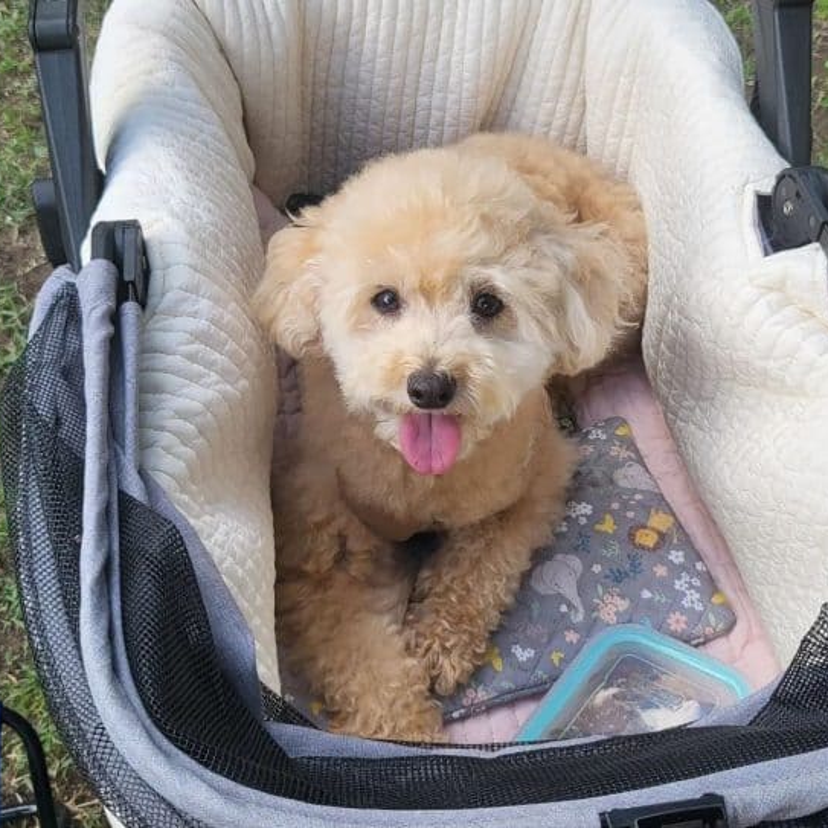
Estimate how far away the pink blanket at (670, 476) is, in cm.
57.6
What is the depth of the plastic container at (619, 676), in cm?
50.8
